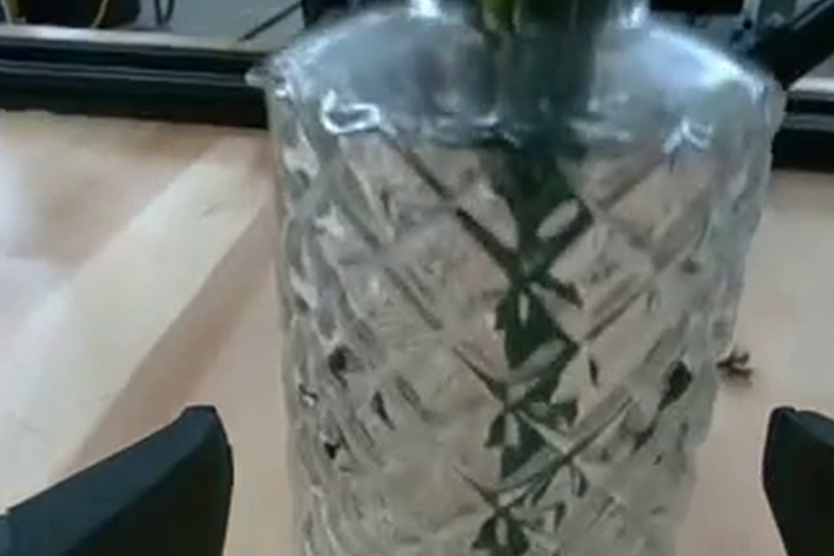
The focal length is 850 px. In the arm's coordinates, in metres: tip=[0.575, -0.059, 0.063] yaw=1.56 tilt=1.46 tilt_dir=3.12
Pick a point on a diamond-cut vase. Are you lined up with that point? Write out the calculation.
Diamond-cut vase: at (520, 159)
Where the gripper would land if lowered vertically: below the image
Gap right in the image ≈ -0.005 m
Gap up in the image ≈ -0.018 m (measured parallel to the ground, though from here the point appears above the landing spot)
Image right, in the arm's axes = (cos(yaw), sin(yaw)) = (cos(1.56), sin(1.56)) = (0.011, 1.000)
Image up, in the arm's axes = (-sin(yaw), cos(yaw)) = (-1.000, 0.011)
Move = gap right × image right + gap up × image up = -0.005 × (0.011, 1.000) + (-0.018) × (-1.000, 0.011) = (0.018, -0.005) m
New position = tip + move = (0.575, -0.059) + (0.018, -0.005) = (0.593, -0.064) m
Distance to move = √(0.018² + (-0.005)²) = 0.019 m
Lined up (within 0.02 m)? 0.019 < 0.02, so yes
